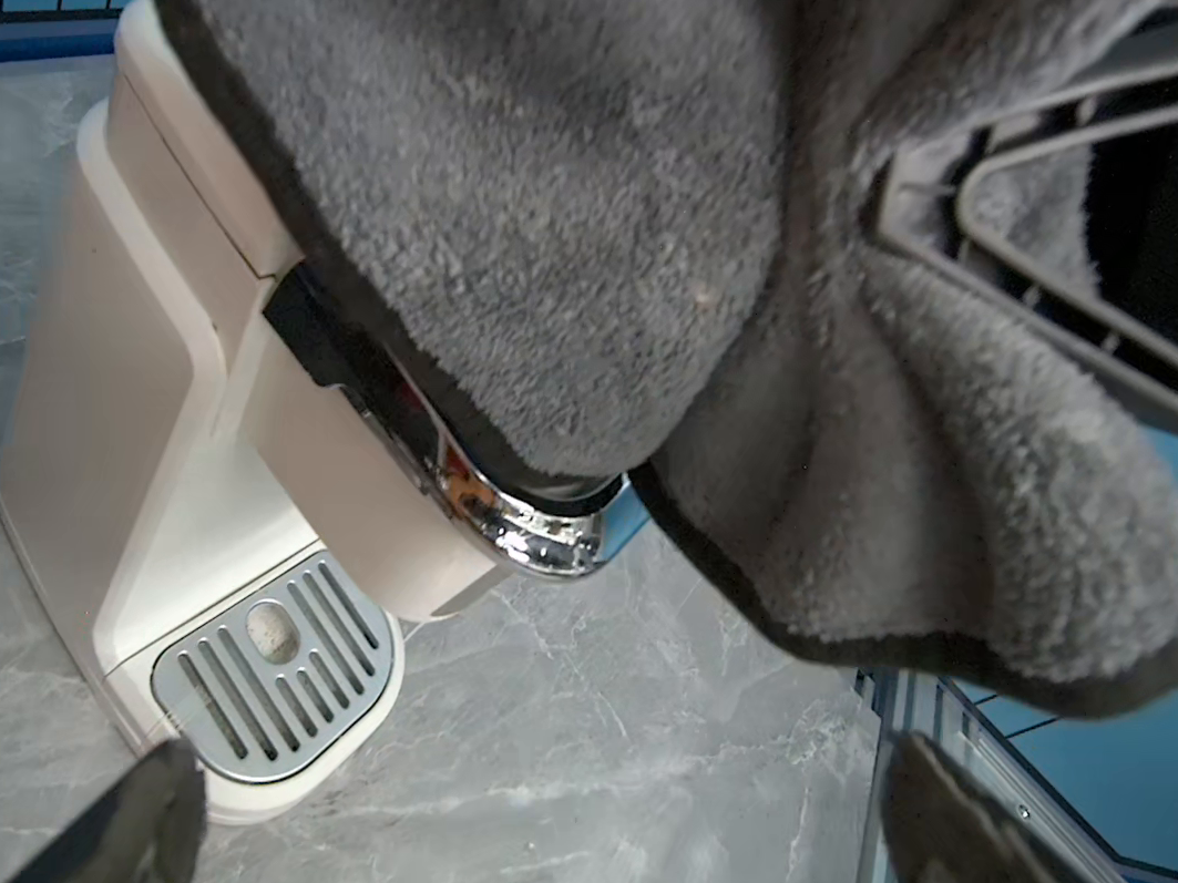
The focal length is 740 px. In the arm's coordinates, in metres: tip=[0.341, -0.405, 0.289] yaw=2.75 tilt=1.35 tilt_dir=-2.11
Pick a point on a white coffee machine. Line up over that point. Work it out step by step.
White coffee machine: at (129, 391)
Going straight down, the gripper lands: below the image
Offset right in the image ≈ -0.075 m
Offset up in the image ≈ 0.127 m
Image right, in the arm's axes = (cos(yaw), sin(yaw)) = (cos(2.75), sin(2.75)) = (-0.924, 0.382)
Image up, in the arm's axes = (-sin(yaw), cos(yaw)) = (-0.382, -0.924)
Move = offset right * image right + offset up * image up = -0.075 * (-0.924, 0.382) + 0.127 * (-0.382, -0.924) = (0.021, -0.146) m
Goal = tip + move = (0.341, -0.405) + (0.021, -0.146) = (0.362, -0.551) m
Distance to move = sqrt(0.021^2 + (-0.146)^2) = 0.148 m
Lined up before the move (within 0.02 m)? 0.148 >= 0.02, so no
